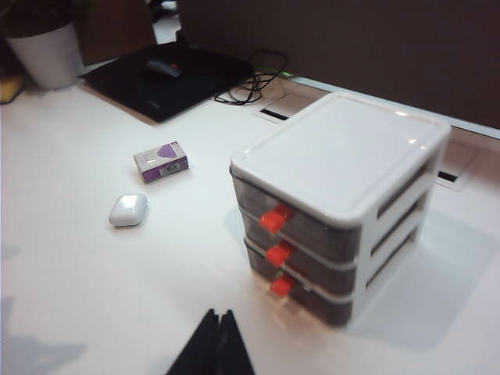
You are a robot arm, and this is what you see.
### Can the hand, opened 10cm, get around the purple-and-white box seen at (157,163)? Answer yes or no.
Yes

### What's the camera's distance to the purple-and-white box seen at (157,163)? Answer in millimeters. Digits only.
558

